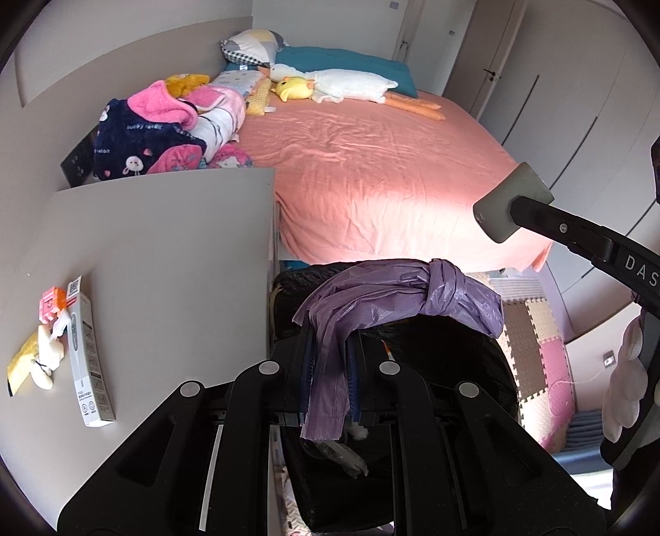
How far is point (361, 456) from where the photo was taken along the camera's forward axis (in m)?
0.370

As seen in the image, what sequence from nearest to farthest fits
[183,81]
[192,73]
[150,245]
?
[150,245] → [183,81] → [192,73]

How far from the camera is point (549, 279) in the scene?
4.654 ft

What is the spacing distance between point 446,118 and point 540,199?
5.559 ft

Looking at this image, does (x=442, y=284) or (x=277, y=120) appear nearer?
(x=442, y=284)

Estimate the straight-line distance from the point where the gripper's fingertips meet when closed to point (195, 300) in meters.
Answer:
0.165

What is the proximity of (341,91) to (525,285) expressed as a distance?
167.9 centimetres

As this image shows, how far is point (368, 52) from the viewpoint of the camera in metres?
2.052

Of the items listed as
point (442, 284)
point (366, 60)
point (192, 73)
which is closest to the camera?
point (442, 284)

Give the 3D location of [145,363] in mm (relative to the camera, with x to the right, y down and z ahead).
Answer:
(-176, 95, 179)

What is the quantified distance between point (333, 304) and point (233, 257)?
18.9 cm

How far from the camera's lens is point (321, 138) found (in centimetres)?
95.1

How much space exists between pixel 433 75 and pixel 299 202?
3.875 meters

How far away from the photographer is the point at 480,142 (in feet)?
4.167

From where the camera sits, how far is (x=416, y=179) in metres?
0.900

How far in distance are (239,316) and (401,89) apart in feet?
6.091

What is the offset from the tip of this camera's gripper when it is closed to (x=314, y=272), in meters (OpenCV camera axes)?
(-0.024, -0.020, 0.237)

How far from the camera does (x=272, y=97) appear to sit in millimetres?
1144

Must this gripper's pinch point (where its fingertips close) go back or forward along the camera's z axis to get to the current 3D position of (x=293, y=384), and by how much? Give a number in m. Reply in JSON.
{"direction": "back", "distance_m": 0.056}

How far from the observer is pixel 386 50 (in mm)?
2036

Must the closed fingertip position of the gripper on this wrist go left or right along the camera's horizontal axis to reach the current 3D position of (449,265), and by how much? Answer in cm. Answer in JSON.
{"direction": "right", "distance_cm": 6.0}

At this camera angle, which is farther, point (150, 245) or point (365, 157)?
point (365, 157)

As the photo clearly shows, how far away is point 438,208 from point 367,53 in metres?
2.404

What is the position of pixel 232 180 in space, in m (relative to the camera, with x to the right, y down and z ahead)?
(-0.140, -0.116, 0.328)

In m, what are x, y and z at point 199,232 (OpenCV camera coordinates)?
(-0.156, -0.035, 0.271)

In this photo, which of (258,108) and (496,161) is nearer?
(258,108)

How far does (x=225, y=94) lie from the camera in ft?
2.225
